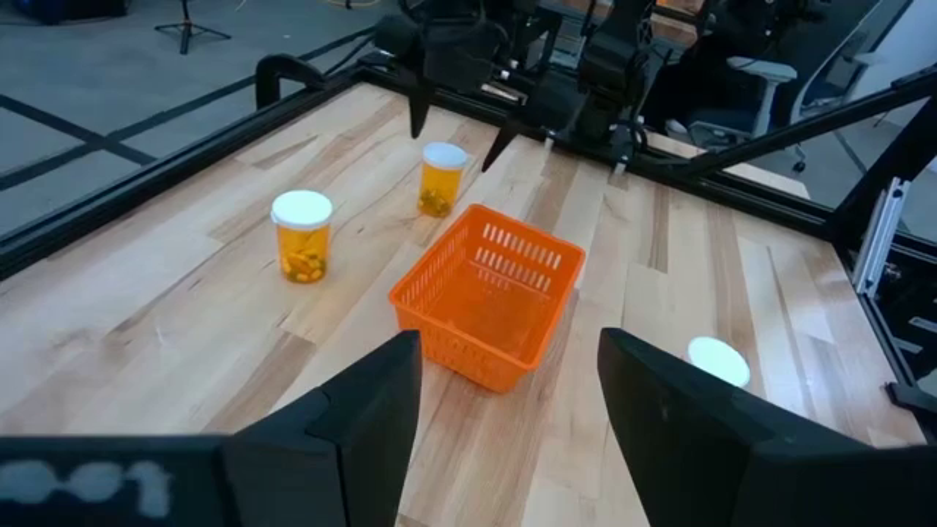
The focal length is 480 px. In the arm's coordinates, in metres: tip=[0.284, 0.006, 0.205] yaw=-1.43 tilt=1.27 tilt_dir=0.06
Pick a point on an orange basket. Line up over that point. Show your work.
Orange basket: pixel (479, 294)
Spot straight below the gripper: below the picture
Gap right in the picture ≈ 0.045 m
Gap up in the picture ≈ 0.252 m
Picture right, in the arm's axes = (cos(yaw), sin(yaw)) = (cos(-1.43), sin(-1.43)) = (0.140, -0.990)
Picture up, in the arm's axes = (-sin(yaw), cos(yaw)) = (0.990, 0.140)
Move = gap right × picture right + gap up × picture up = 0.045 × (0.140, -0.990) + 0.252 × (0.990, 0.140) = (0.256, -0.009) m
Target = tip + move = (0.284, 0.006) + (0.256, -0.009) = (0.540, -0.003) m
Distance to move = √(0.256² + (-0.009)²) = 0.256 m
Lined up already (within 0.02 m)? 0.256 ≥ 0.02, so no
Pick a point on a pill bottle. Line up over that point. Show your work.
Pill bottle: pixel (300, 214)
Spot straight below the gripper: below the picture
Gap right in the picture ≈ -0.112 m
Gap up in the picture ≈ 0.237 m
Picture right, in the arm's axes = (cos(yaw), sin(yaw)) = (cos(-1.43), sin(-1.43)) = (0.140, -0.990)
Picture up, in the arm's axes = (-sin(yaw), cos(yaw)) = (0.990, 0.140)
Move = gap right × picture right + gap up × picture up = -0.112 × (0.140, -0.990) + 0.237 × (0.990, 0.140) = (0.219, 0.144) m
Target = tip + move = (0.284, 0.006) + (0.219, 0.144) = (0.503, 0.150) m
Distance to move = √(0.219² + 0.144²) = 0.262 m
Lined up already (within 0.02 m)? 0.262 ≥ 0.02, so no
